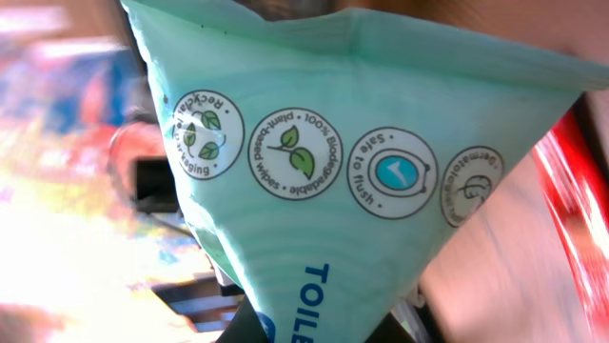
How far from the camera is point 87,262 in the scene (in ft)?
4.48

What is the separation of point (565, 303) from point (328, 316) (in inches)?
8.60

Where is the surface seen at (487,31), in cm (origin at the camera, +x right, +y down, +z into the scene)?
(13.3, -9.9, 21.9)

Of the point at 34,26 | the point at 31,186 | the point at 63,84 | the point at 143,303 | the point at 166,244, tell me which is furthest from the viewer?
the point at 143,303

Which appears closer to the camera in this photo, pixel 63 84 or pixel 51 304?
pixel 63 84

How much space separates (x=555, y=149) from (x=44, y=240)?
5.152 feet

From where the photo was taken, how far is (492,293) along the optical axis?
0.816 feet

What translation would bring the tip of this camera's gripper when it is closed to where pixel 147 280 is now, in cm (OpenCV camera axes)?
(-80.1, 54.0, 150.2)

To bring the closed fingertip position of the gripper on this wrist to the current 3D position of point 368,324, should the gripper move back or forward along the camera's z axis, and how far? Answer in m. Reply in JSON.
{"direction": "back", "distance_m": 0.032}

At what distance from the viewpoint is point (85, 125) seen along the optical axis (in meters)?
0.90

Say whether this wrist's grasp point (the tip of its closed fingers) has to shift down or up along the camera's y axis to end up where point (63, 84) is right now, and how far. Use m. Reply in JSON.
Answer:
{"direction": "up", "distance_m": 0.260}

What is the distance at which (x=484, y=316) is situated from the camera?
0.26m

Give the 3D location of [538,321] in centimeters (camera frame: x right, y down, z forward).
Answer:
(16.6, 10.6, 21.4)

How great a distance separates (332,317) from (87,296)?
6.457ft

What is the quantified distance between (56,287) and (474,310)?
1807 millimetres

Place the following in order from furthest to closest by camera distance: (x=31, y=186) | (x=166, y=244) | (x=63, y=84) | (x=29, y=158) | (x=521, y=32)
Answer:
(x=166, y=244) > (x=31, y=186) > (x=29, y=158) > (x=63, y=84) > (x=521, y=32)

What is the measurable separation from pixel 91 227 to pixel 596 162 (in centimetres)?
146.3

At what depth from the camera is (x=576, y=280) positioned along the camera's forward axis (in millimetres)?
187

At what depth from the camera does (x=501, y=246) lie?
0.23m

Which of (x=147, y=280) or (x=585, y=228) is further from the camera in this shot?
(x=147, y=280)

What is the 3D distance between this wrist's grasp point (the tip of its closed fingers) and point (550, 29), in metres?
0.21

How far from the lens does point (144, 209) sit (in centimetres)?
34.0

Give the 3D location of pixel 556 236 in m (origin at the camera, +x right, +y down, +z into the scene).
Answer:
(0.162, 0.042, 0.194)

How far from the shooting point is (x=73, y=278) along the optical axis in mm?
1430

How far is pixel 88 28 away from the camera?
72.2 centimetres

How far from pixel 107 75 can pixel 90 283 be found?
3.826ft
